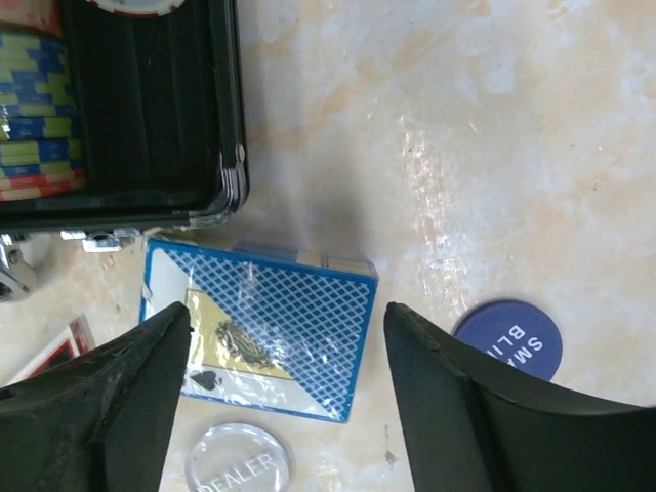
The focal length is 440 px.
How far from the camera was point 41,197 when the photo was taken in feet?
0.46

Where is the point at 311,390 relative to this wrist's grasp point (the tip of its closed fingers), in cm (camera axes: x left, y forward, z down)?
(-0.6, 2.9, 3.6)

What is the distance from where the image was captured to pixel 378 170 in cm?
18.1

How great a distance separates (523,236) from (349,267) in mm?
75

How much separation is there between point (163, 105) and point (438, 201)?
11.5 cm

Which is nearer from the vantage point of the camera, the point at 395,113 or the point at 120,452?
the point at 120,452

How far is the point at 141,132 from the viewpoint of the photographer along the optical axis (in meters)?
0.17

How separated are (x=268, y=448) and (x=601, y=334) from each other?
0.16m

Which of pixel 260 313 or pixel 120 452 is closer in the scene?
pixel 120 452

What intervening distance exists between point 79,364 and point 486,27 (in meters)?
0.17

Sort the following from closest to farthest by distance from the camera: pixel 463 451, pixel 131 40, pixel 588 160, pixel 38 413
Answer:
1. pixel 38 413
2. pixel 463 451
3. pixel 131 40
4. pixel 588 160

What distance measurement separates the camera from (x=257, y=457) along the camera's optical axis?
0.21 metres

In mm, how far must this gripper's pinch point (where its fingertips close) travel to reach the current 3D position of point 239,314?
31

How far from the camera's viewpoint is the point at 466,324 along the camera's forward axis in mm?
194

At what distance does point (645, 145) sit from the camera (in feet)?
0.59

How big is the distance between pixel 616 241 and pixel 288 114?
145 millimetres

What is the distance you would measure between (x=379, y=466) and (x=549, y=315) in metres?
0.10

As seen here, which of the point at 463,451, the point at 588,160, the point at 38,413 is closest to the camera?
the point at 38,413

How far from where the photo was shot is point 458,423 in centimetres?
8.3

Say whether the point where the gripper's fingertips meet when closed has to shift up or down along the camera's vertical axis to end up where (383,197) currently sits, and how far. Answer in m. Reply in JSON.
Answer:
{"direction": "up", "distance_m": 0.041}

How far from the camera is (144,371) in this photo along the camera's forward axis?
0.10 meters

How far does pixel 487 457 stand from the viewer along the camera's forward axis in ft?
0.23

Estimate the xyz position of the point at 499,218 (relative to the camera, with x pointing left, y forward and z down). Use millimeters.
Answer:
(-70, 186, -11)

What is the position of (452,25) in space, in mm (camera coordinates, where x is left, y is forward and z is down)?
(-47, 169, -83)

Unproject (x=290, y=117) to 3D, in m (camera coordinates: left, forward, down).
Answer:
(0.015, 0.176, -0.051)

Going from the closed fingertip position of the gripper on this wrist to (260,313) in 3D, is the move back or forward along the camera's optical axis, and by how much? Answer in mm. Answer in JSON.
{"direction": "forward", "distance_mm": 22}
